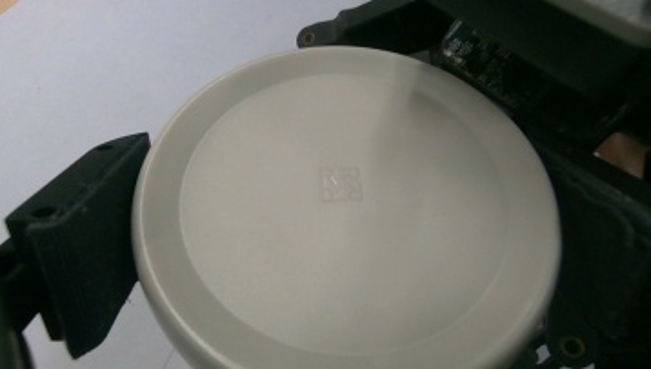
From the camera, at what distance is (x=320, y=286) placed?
0.07 metres

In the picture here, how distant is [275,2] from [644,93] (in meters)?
0.32

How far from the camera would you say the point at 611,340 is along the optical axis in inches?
2.85

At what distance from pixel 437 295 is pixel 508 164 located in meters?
0.03

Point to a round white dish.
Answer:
(346,222)

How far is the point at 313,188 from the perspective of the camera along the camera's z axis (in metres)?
0.08

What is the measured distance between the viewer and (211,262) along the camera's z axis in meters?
0.07

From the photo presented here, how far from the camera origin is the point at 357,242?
7.1 centimetres

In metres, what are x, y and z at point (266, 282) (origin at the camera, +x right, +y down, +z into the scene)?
(-0.010, 0.017, 0.066)

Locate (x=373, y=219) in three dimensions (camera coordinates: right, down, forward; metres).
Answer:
(0.009, 0.006, 0.073)

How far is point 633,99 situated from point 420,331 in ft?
0.25

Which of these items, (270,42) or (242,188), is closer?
(242,188)

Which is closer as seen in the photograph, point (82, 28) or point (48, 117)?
point (48, 117)

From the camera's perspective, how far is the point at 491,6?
75 mm

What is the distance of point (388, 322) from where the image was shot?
64 millimetres

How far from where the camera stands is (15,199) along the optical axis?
245mm

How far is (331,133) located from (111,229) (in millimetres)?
46

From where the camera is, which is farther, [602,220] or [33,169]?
[33,169]
